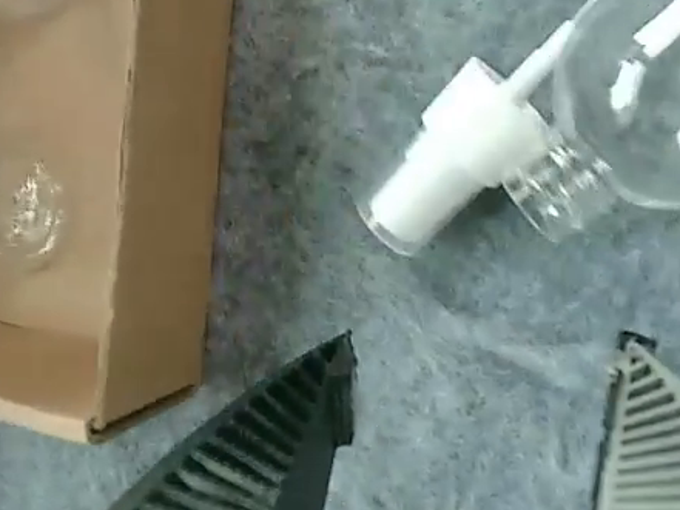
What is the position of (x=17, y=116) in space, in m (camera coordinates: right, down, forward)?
(-0.093, -0.040, 0.207)

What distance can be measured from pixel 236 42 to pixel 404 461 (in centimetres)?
11.2

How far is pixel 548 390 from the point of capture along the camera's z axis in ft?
0.506

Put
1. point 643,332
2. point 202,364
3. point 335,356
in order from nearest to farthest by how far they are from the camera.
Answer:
point 335,356
point 643,332
point 202,364

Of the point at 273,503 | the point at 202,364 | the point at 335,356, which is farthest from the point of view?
the point at 202,364

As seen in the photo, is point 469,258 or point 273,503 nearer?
point 273,503

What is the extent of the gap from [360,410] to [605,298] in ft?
0.214

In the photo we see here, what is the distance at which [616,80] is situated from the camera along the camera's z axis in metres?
0.141

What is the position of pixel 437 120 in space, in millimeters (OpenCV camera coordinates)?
(20, -28, 143)

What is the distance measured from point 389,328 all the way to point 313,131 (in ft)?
0.169

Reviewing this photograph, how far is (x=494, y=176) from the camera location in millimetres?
142

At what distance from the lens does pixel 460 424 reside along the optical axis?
163mm

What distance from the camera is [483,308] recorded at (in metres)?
0.158

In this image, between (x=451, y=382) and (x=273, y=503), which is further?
(x=451, y=382)

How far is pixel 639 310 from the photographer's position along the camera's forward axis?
0.145 metres

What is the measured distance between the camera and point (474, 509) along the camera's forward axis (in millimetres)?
164

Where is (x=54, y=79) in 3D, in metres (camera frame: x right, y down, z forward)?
(-0.080, -0.049, 0.201)

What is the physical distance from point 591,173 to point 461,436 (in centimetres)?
6.8

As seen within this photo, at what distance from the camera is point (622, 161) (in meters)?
0.142

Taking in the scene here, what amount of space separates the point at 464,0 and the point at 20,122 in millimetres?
132

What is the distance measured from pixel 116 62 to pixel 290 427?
127 millimetres

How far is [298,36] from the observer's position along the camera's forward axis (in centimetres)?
16.9

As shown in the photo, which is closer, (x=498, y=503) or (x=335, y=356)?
(x=335, y=356)
